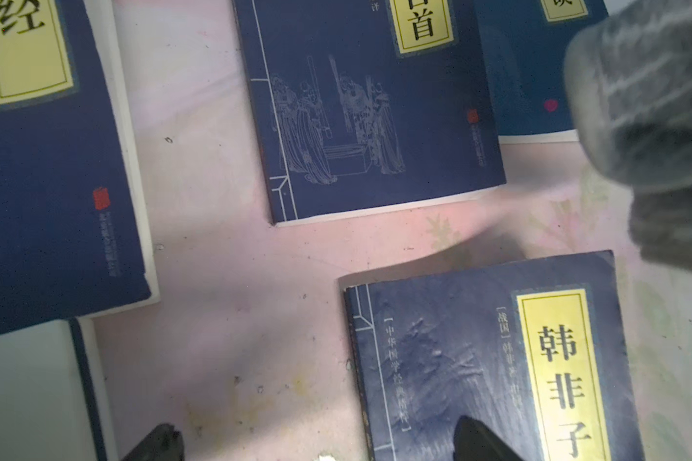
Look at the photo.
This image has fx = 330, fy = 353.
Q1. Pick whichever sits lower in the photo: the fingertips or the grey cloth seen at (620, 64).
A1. the fingertips

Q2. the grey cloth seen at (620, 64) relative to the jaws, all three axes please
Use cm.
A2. right by 8.5 centimeters, then up by 8.7 centimeters, then forward by 4.1 centimeters

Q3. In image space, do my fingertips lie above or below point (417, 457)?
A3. above

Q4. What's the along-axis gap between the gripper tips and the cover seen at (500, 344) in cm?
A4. 5.5 centimeters

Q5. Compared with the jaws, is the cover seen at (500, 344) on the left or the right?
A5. right

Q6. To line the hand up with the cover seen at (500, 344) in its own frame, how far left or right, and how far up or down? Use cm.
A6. right by 8.6 centimeters, then down by 2.3 centimeters

